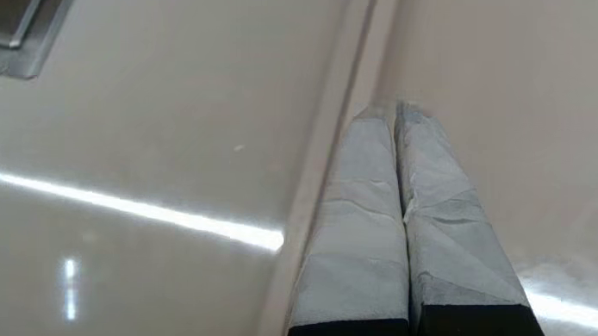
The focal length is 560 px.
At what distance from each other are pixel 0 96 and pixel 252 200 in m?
0.212

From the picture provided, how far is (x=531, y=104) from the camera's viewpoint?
1.197 ft

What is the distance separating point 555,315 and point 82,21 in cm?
39.5

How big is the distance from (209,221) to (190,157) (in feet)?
0.160

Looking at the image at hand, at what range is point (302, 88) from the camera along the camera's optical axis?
39.5cm

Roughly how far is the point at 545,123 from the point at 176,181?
249 mm

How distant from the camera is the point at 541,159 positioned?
0.352 metres

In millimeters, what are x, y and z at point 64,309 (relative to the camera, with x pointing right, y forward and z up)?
(-147, 367, -89)

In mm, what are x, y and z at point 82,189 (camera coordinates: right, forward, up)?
(-146, 395, -15)

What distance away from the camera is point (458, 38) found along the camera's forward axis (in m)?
0.390

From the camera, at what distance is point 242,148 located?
387 millimetres

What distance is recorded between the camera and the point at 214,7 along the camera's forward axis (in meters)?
0.432

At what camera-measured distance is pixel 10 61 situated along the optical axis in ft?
1.444

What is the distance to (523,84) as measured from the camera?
0.371 meters

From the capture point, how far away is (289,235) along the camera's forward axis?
1.156 ft

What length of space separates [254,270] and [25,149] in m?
0.191

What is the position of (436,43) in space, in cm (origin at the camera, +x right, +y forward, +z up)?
(9.8, 39.1, 8.9)

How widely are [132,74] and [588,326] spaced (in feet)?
1.141
